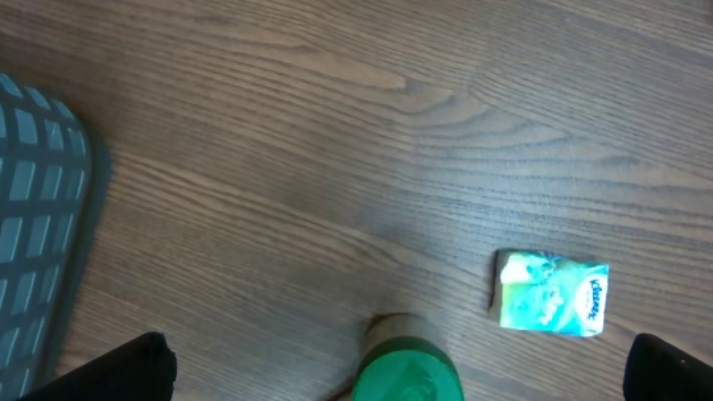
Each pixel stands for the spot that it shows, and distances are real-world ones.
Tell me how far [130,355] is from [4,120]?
21.1 centimetres

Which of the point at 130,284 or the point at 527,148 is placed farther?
the point at 130,284

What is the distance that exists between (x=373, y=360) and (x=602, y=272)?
0.561ft

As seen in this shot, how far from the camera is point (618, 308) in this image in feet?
1.011

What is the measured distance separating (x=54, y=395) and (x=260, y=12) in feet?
1.055

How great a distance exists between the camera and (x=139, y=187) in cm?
34.2

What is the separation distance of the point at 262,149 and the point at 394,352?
182mm

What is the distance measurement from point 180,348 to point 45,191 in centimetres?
14.8

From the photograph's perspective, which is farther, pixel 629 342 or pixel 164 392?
pixel 629 342

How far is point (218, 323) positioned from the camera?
1.096ft

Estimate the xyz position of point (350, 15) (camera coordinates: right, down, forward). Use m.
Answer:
(-0.004, -0.142, 0.331)

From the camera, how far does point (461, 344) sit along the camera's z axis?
318 millimetres

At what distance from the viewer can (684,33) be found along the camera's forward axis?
0.309 meters

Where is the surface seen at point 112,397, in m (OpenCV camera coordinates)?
(-0.044, 0.036, 0.080)

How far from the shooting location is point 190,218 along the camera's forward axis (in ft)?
1.108

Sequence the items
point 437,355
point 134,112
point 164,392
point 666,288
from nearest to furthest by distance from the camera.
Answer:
point 164,392, point 437,355, point 666,288, point 134,112

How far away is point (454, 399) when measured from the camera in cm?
23.4

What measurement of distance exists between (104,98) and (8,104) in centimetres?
11.5

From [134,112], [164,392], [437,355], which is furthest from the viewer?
[134,112]

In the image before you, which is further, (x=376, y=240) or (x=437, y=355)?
(x=376, y=240)

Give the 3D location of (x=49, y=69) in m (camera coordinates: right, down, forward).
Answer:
(-0.241, -0.103, 0.351)

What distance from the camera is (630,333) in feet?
1.006

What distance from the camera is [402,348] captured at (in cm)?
24.2
